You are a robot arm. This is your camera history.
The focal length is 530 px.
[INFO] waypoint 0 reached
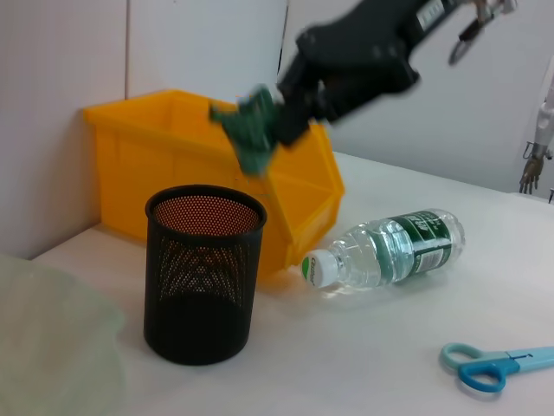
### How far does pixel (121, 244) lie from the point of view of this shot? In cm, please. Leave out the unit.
50.5

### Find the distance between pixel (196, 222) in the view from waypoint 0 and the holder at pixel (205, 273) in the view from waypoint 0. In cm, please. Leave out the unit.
6.7

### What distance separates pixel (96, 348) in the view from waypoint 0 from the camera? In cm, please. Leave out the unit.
30.8

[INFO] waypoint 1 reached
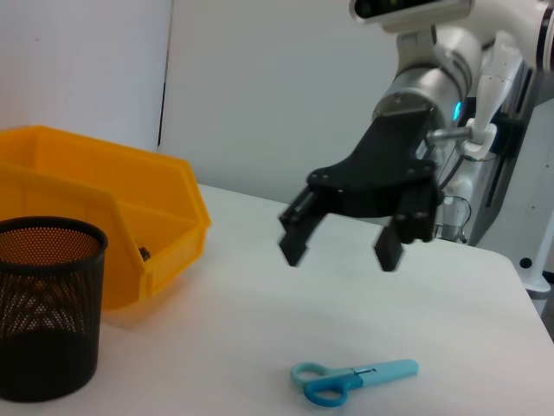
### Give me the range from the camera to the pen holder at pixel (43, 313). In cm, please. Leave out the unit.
34.3

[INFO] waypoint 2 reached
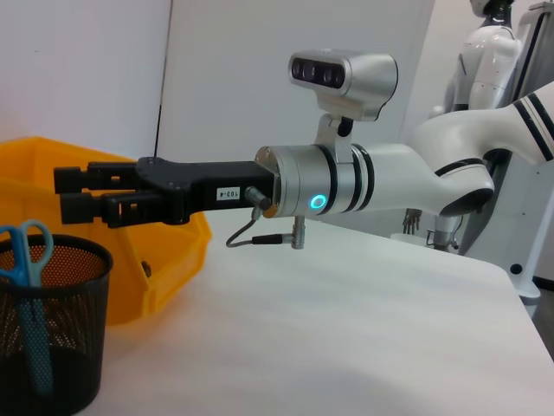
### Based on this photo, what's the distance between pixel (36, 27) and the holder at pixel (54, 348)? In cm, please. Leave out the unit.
35.0

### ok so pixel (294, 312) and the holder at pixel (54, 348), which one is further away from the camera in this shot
pixel (294, 312)

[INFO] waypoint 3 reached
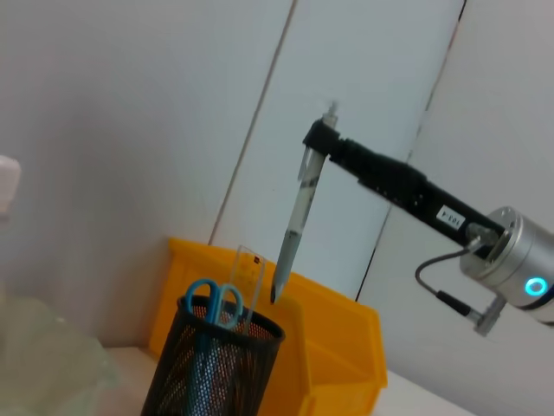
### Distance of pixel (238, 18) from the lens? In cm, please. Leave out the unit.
53.3

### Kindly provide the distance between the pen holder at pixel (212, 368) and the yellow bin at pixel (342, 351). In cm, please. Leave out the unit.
22.7

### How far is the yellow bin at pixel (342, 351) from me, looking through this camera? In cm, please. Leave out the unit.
54.4

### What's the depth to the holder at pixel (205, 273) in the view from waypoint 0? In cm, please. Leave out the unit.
34.3

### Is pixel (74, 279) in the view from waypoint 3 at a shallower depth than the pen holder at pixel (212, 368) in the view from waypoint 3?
No.

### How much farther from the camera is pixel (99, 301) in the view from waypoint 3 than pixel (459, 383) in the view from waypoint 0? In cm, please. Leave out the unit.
11.6

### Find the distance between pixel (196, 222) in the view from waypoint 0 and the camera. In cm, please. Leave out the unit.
40.1

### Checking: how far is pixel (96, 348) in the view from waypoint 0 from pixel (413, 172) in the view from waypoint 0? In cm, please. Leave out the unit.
61.1

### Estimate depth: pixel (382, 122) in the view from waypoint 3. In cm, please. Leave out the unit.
79.2

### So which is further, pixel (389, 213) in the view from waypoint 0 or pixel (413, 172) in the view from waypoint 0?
pixel (413, 172) in the view from waypoint 0

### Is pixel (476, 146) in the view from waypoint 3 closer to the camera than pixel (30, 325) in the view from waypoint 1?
No.

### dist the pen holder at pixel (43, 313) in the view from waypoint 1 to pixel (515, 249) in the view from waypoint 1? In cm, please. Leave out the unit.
191.3

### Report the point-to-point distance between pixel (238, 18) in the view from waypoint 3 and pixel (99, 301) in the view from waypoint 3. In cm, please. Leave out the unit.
31.0

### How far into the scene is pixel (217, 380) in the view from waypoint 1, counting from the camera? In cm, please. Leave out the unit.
41.2

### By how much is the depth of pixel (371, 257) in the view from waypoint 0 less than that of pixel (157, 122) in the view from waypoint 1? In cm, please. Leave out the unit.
41.6

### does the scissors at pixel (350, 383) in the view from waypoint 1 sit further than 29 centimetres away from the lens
Yes.

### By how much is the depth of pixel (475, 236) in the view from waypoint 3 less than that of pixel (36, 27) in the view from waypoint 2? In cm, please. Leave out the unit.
15.1

